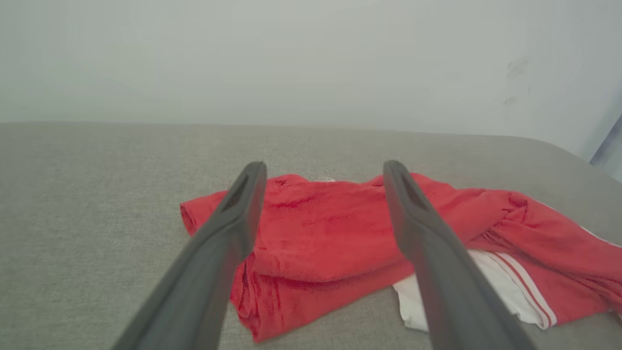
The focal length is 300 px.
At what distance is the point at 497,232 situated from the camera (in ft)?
0.843

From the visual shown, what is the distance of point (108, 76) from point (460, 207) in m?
0.625

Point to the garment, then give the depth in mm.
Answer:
(324, 237), 246 mm

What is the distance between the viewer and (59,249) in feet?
0.767

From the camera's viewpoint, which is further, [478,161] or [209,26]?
[209,26]

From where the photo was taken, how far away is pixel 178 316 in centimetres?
6.2

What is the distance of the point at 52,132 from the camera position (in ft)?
1.255

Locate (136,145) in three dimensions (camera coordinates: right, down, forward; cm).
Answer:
(-21.0, -3.6, 36.7)

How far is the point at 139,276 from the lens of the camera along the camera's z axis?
8.82 inches

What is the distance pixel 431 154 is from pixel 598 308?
26.2cm

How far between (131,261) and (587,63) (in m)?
1.090

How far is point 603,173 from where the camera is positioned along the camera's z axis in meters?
0.494

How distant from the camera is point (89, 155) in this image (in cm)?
34.0

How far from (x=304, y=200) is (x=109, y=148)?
0.832ft

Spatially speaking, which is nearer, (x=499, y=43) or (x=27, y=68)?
(x=27, y=68)

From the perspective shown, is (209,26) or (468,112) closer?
(209,26)

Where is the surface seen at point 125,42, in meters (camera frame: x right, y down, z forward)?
(-0.331, -0.237, 0.524)

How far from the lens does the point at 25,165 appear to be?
0.312 metres
